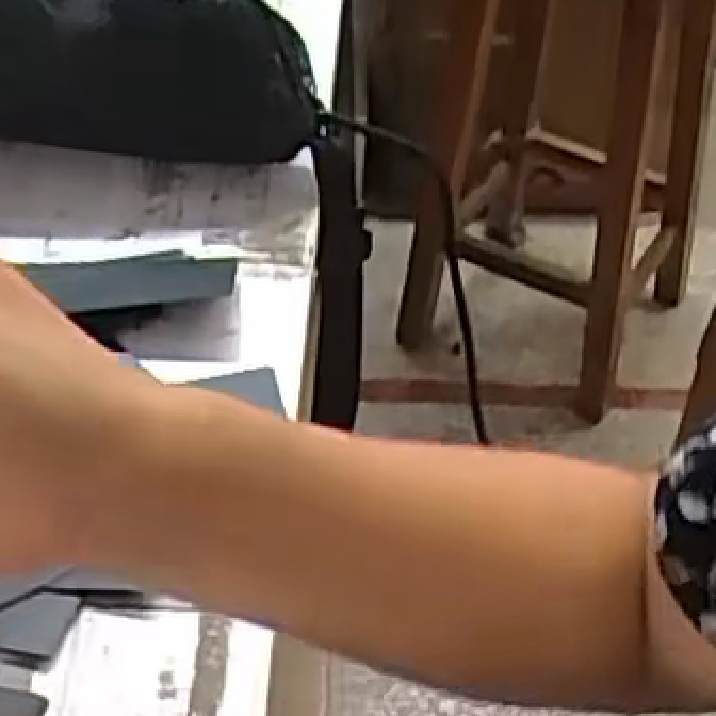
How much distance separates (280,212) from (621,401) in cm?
96.7

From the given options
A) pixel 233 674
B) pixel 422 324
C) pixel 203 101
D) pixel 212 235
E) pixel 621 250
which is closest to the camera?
pixel 233 674

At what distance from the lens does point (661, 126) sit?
4.717 ft

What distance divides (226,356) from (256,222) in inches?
3.38

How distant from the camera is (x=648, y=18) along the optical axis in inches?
50.18

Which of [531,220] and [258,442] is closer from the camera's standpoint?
[258,442]

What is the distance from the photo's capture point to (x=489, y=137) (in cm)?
167.3

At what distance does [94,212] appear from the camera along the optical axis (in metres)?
0.669

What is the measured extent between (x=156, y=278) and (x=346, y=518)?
0.284m

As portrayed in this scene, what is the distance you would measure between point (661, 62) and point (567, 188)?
0.396 metres

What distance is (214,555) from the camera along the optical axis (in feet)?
1.104

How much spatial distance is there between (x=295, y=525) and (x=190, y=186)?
1.183 feet

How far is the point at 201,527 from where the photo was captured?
0.328 m

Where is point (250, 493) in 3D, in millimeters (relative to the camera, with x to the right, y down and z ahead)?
(-28, 35, 333)

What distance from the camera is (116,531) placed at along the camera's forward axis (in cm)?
31.7

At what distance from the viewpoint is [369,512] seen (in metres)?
0.361

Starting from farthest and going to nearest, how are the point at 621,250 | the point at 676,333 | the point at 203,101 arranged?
the point at 676,333
the point at 621,250
the point at 203,101

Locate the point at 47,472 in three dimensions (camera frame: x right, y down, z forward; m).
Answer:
(-0.071, 0.026, 0.300)

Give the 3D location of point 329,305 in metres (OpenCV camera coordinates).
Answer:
(-0.014, -0.026, 0.674)

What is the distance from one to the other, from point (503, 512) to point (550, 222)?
4.544 ft

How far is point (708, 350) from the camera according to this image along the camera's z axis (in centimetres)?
142.4

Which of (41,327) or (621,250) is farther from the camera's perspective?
(621,250)

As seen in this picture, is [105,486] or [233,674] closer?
[105,486]
